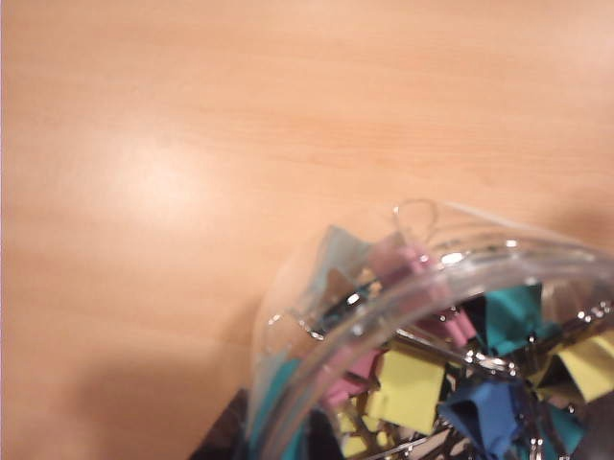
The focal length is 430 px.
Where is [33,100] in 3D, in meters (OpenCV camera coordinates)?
(-0.212, -0.099, 0.329)

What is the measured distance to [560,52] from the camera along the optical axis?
299 mm

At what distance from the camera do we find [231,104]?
31.1 centimetres

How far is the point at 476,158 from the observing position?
282mm

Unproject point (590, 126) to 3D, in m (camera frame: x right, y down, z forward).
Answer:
(0.177, -0.068, 0.282)

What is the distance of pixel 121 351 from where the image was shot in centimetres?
26.8

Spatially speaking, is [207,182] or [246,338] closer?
[246,338]

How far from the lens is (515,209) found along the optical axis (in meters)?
0.270

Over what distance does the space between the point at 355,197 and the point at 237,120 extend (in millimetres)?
102

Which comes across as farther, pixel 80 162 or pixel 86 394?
pixel 80 162

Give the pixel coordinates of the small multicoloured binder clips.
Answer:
(452,375)

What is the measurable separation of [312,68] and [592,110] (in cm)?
18.9

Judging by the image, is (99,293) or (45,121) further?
(45,121)

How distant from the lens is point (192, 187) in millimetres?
296

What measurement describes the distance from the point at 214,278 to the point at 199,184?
0.218 feet

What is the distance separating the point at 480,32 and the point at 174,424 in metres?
0.326

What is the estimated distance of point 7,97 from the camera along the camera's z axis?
33.2cm

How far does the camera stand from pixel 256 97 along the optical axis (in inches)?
12.25
